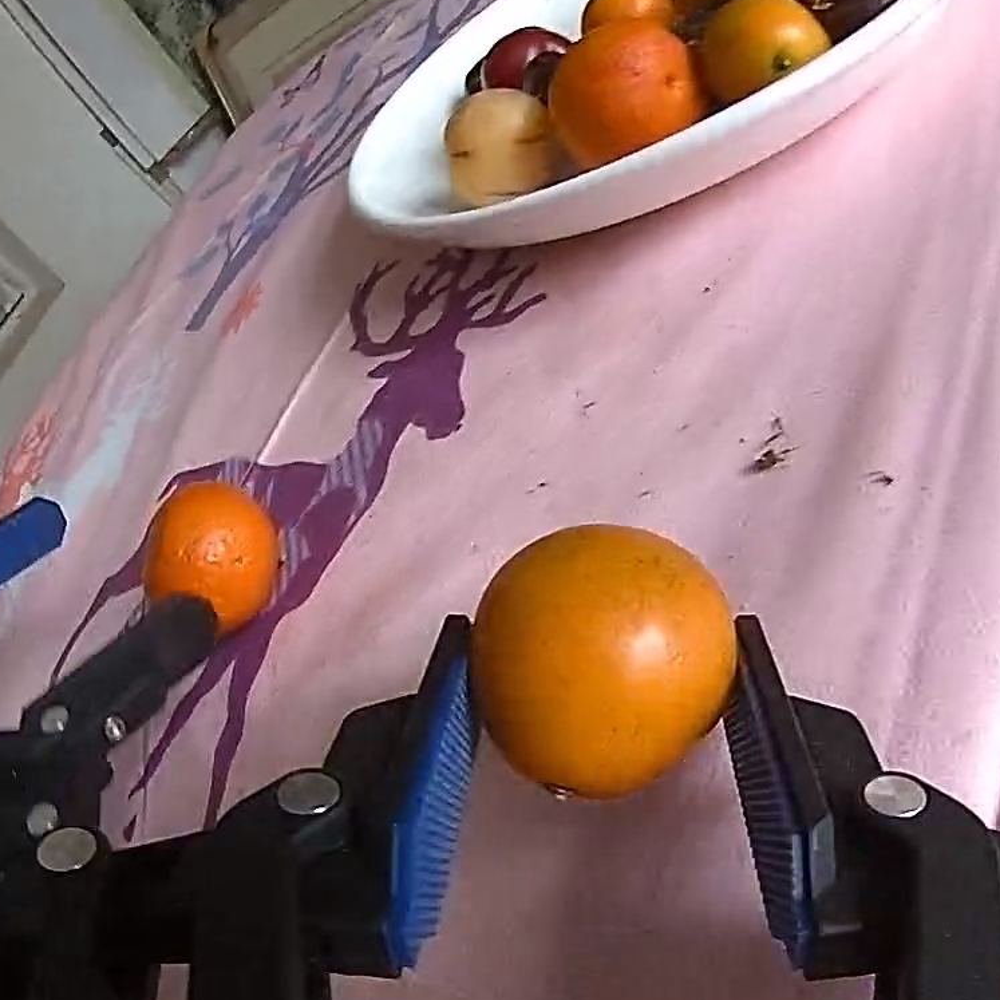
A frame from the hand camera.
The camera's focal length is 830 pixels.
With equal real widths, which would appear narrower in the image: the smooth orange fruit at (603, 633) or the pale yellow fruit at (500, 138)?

the pale yellow fruit

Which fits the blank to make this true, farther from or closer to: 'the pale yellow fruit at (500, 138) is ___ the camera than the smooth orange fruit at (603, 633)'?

farther from

